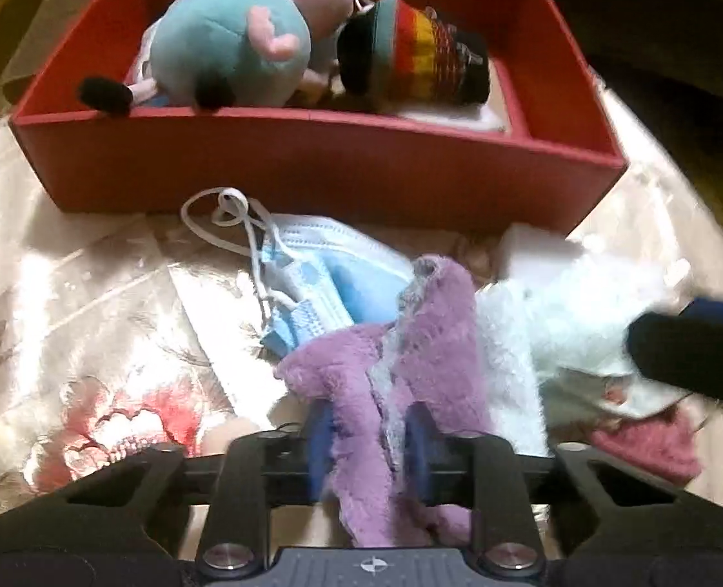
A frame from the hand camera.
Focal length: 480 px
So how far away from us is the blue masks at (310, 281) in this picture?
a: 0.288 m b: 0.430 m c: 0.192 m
c

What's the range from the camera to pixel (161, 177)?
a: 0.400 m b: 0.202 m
b

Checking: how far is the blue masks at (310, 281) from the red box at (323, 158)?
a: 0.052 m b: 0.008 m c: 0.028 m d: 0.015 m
a

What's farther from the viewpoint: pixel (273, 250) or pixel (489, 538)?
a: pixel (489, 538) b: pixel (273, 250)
b

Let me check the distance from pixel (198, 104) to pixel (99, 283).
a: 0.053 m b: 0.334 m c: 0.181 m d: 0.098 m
d

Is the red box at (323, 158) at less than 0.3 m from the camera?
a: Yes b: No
a

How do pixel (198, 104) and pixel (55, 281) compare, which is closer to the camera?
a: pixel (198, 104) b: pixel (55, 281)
a

